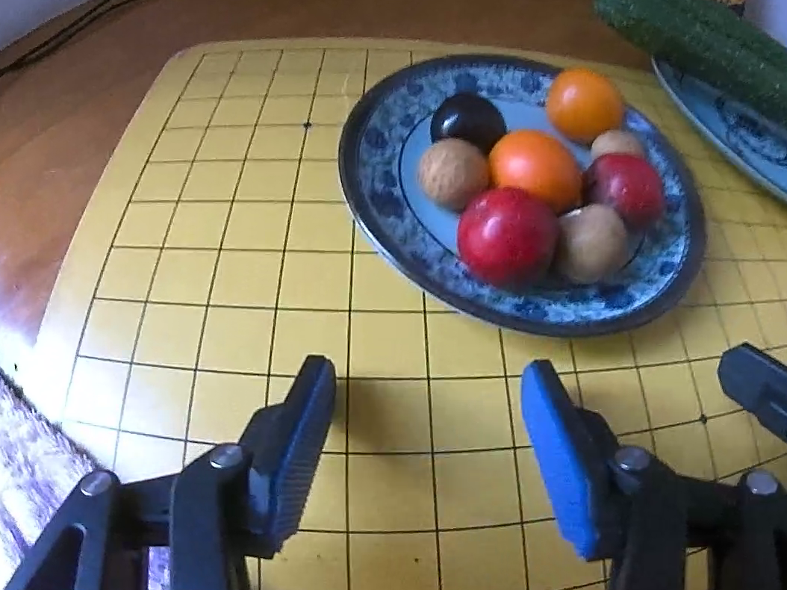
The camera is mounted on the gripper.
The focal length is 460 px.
- Should someone behind the camera, looking the same way, grab the yellow grid board located at <218, 261> with their right or left hand to avoid reaching across their body?
- left
- Would cropping away the left half of this picture keep the part of the yellow grid board located at <218, 261> in view?
- no
